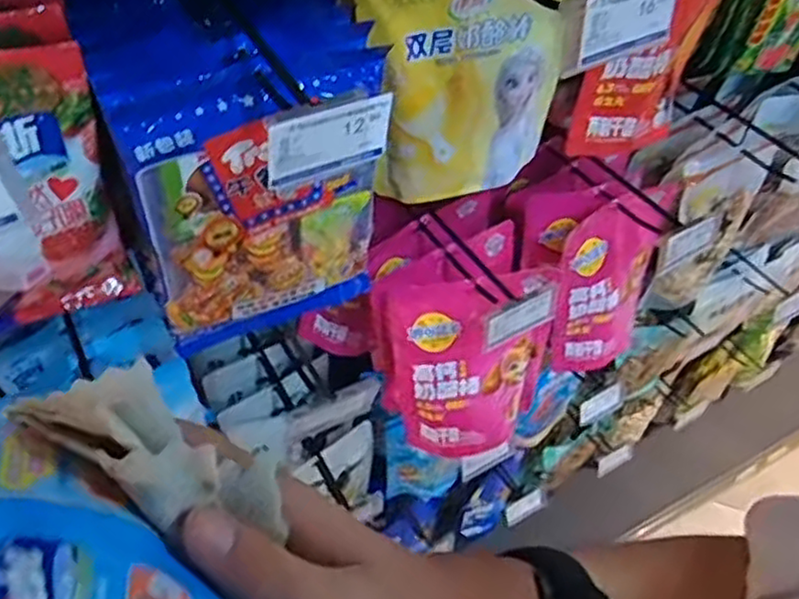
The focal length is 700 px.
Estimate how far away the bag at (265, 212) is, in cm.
47.9
